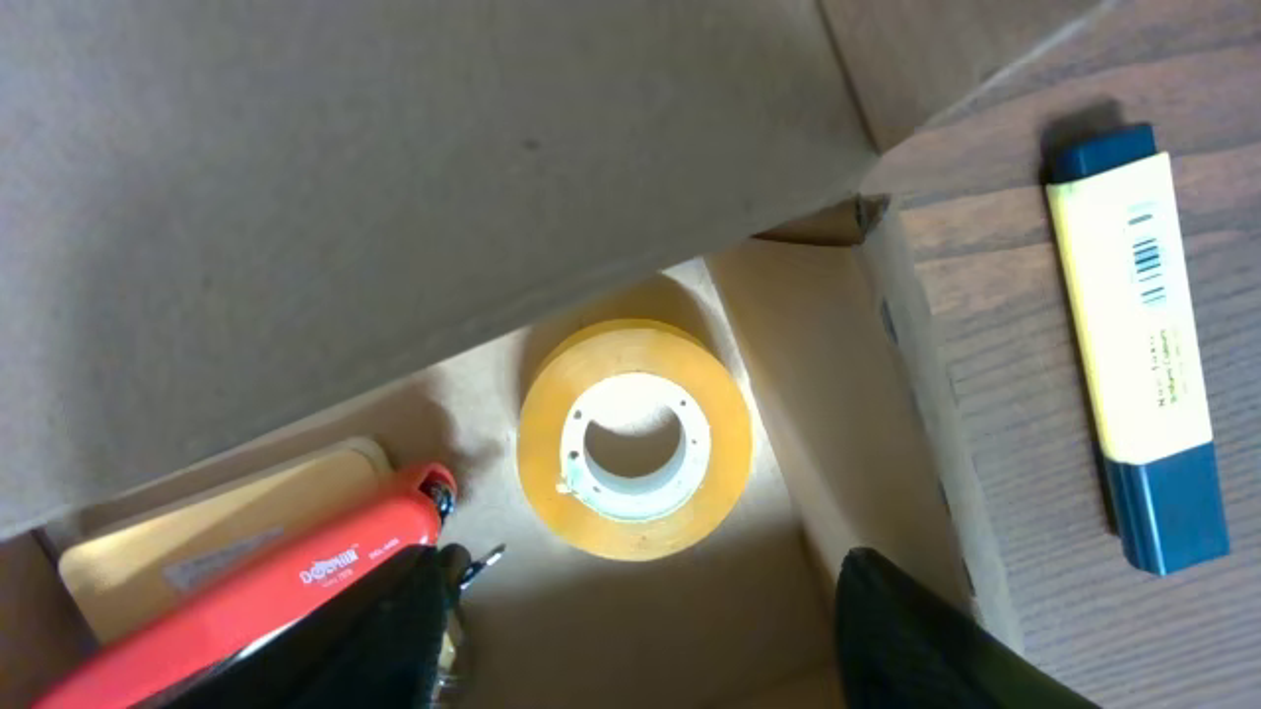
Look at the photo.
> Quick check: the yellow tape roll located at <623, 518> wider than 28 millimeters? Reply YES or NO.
YES
